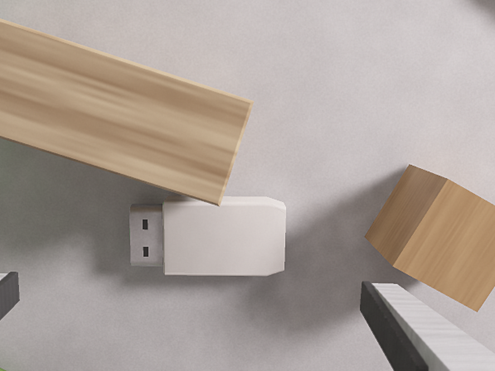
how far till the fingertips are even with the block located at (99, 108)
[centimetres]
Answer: Approximately 1.4 centimetres.
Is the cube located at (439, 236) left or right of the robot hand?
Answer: Right, as far as I can tell.
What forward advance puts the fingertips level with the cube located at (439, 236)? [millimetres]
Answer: 23 millimetres in the pointing direction.
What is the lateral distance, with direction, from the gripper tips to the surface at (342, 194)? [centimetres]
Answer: 5.0 centimetres to the right, roughly.
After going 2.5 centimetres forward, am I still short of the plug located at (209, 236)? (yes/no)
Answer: yes
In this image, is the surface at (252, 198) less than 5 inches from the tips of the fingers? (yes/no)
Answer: yes
